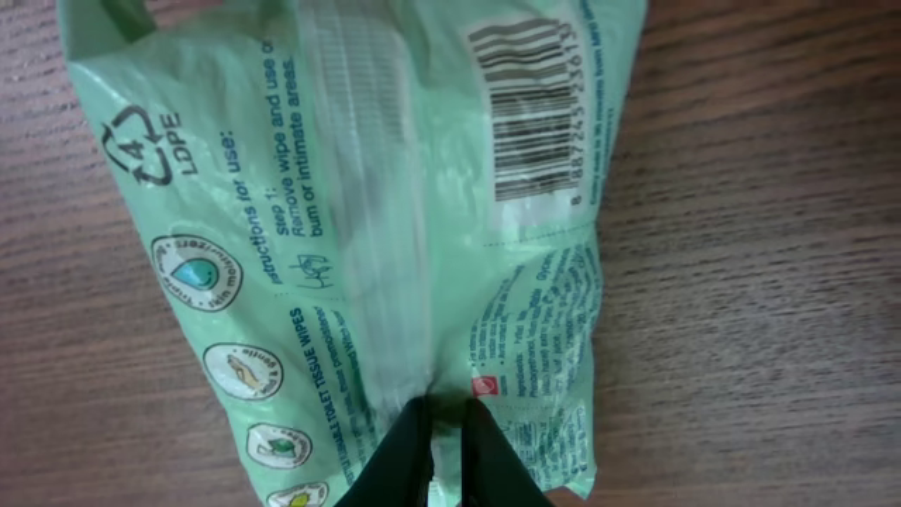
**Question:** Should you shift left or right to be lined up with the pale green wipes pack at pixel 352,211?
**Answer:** Left.

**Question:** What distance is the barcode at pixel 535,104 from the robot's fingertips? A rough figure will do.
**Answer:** About 6 cm.

